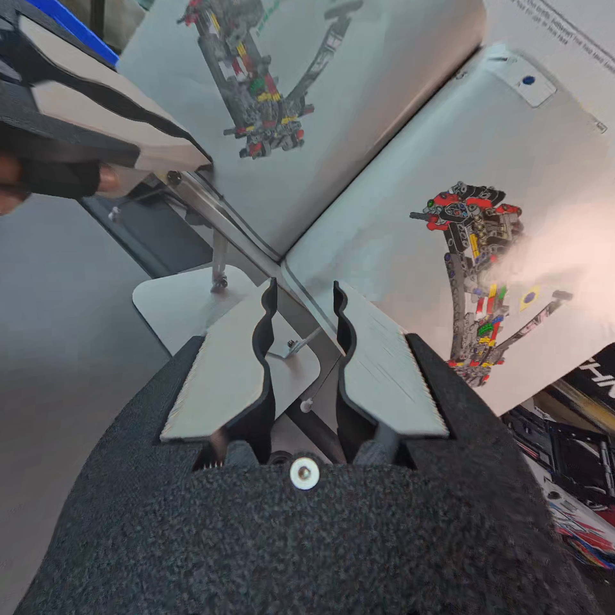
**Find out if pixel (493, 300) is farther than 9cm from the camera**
Yes

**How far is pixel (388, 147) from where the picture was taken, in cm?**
Maybe 17.9cm.

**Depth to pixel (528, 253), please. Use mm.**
That's 166mm.

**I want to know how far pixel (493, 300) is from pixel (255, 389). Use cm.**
Roughly 17.2cm in a straight line.

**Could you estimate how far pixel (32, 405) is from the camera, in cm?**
It's roughly 20.0cm from the lens.

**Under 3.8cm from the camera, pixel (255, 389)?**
No

